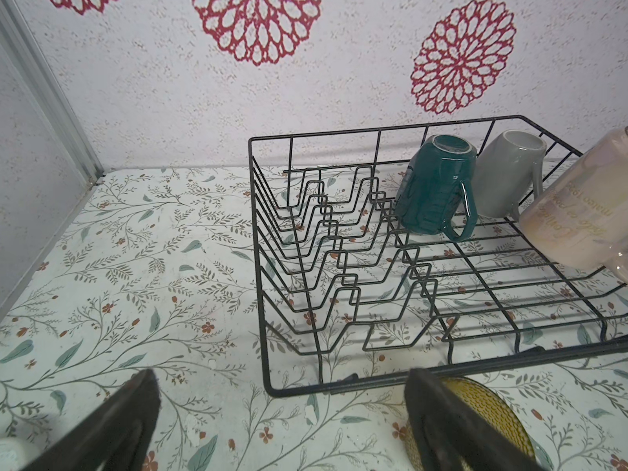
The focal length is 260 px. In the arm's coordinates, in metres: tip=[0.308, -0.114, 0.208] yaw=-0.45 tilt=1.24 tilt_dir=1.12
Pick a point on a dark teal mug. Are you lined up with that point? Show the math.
Dark teal mug: at (434, 187)
Where the gripper would land if lowered straight down: (289, 458)
Error right in the image ≈ 0.186 m
Error up in the image ≈ 0.245 m
Image right, in the arm's axes = (cos(yaw), sin(yaw)) = (cos(-0.45), sin(-0.45)) = (0.900, -0.435)
Image up, in the arm's axes = (-sin(yaw), cos(yaw)) = (0.435, 0.900)
Move = error right × image right + error up × image up = 0.186 × (0.900, -0.435) + 0.245 × (0.435, 0.900) = (0.274, 0.140) m
Target = tip + move = (0.308, -0.114) + (0.274, 0.140) = (0.582, 0.026) m
Length of the move = √(0.274² + 0.140²) = 0.308 m
Lined up (within 0.02 m)? 0.308 ≥ 0.02, so no
